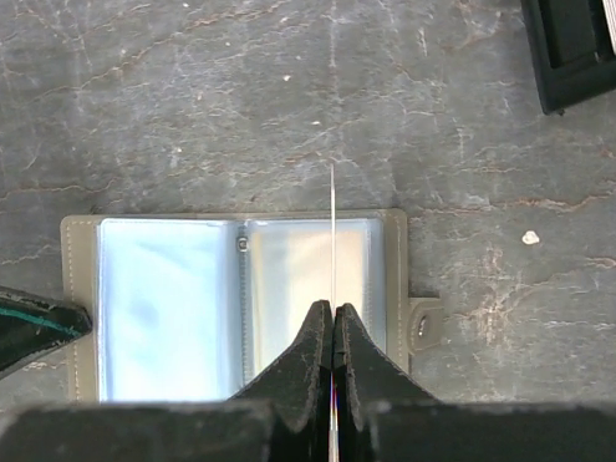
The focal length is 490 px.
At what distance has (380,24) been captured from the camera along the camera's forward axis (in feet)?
0.752

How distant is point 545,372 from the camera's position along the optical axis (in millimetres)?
214

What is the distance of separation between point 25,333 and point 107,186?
84 mm

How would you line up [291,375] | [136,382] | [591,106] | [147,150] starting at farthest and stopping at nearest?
[147,150]
[136,382]
[591,106]
[291,375]

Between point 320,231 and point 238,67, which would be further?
point 238,67

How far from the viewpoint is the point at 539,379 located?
0.214 metres

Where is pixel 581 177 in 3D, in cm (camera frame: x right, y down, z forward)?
(12.2, -2.4, 21.1)

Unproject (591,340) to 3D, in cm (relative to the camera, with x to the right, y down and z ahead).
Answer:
(12.9, 5.0, 21.0)

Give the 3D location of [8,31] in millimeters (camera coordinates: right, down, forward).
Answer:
(-155, -103, 268)

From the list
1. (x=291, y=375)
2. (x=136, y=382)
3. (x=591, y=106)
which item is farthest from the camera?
(x=136, y=382)

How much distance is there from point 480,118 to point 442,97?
0.020 meters

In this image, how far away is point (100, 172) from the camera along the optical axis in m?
0.258

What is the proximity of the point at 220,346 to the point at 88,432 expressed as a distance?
199mm

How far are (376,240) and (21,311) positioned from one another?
0.504ft

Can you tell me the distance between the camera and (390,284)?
0.227 m

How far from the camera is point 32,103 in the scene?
0.266m

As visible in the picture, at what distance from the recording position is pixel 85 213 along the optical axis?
260 mm

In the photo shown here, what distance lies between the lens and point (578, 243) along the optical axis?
0.693 feet

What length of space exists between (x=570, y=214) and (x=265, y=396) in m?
0.185

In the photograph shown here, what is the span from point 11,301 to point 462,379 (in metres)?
0.198

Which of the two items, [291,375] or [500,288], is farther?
[500,288]

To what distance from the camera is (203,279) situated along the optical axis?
227mm
